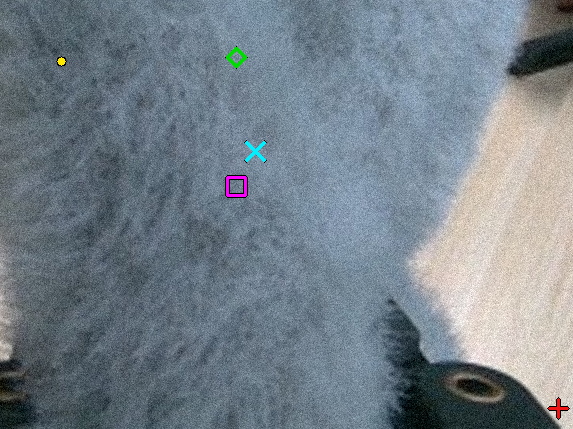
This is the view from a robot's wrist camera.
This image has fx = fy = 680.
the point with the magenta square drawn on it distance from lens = 66 millimetres
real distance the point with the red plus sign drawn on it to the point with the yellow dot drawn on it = 344 millimetres
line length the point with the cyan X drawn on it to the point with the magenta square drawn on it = 4 millimetres
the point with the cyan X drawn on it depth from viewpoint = 68 millimetres
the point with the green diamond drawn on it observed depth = 67 millimetres
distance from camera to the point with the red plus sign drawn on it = 354 millimetres
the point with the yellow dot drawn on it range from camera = 62 millimetres
